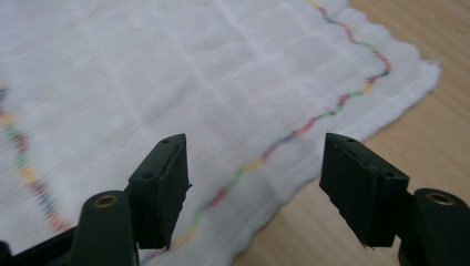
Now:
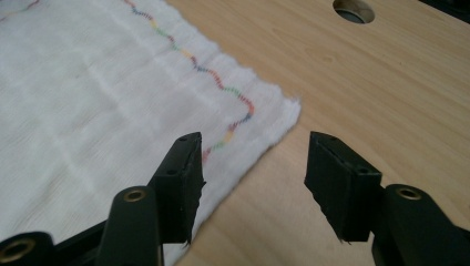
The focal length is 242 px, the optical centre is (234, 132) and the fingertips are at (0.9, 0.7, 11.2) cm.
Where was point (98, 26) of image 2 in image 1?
out of view
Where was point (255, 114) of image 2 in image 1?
[393, 71]
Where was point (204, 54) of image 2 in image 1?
[333, 7]
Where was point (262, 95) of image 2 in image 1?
[398, 54]
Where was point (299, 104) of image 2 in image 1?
[439, 67]
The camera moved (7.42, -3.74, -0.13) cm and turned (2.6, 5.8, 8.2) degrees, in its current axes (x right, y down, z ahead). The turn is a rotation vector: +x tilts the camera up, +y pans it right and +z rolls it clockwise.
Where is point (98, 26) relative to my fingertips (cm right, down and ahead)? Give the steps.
In image 1: out of view, so can't triangulate
Depth ≈ 21.9 cm
Right of the camera ≈ -12.5 cm
Down from the camera ≈ -9.8 cm
Offset = (right, down, depth) − fingertips = (-12.5, -9.8, 21.9) − (0.9, 0.7, 11.2) = (-13.4, -10.5, 10.7) cm
Would closing now pinch that exact spot? no
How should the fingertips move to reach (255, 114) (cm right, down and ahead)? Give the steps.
In image 1: (393, 71)
Lens distortion: small
Corrected for the turn = (393, 71) rotated by (-2.6, -5.8, -8.2) degrees = (350, 67)
Parallax in x = 350 − 255 = 95 px
Pixels from centre = 350 − 234 = 116 px
Depth = (focal length × move right − pixels from centre × move ahead) / parallax = (242 × 7.42 − 116 × (-0.13)) / 95 = (1795.64 − (-15.08)) / 95 = 1810.72 / 95 = 19.1 cm
Right of the camera = (x − centre x) × depth / focal length = (255 − 234) × 19.1 / 242 = 1.7 cm
Down from the camera = (y − centre y) × depth / focal length = (114 − 132) × 19.1 / 242 = -1.4 cm
Offset = (right, down, depth) − fingertips = (1.7, -1.4, 19.1) − (0.9, 0.7, 11.2) = (0.8, -2.1, 7.9) cm
Would closing now pinch that exact spot? no
